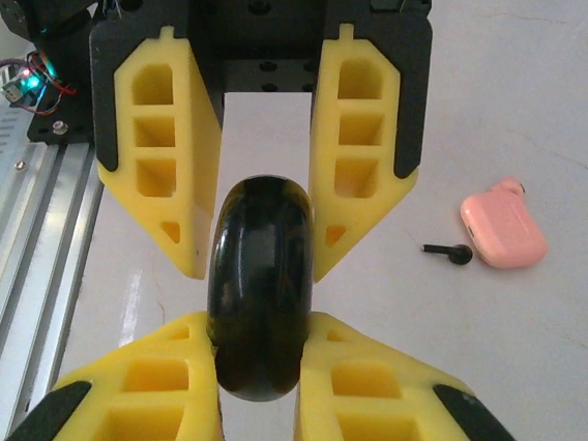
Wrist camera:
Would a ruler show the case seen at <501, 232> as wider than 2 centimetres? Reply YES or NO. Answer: YES
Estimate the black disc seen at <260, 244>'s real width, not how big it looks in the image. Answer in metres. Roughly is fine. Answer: Best guess: 0.02 metres.
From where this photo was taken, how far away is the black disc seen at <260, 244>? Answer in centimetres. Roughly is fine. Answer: The black disc seen at <260, 244> sits about 7 centimetres away.
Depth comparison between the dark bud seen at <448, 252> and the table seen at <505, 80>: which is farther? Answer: That's the table.
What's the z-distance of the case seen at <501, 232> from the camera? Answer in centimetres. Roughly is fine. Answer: About 28 centimetres.
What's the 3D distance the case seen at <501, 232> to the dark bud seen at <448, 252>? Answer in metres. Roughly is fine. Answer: It's about 0.04 metres.
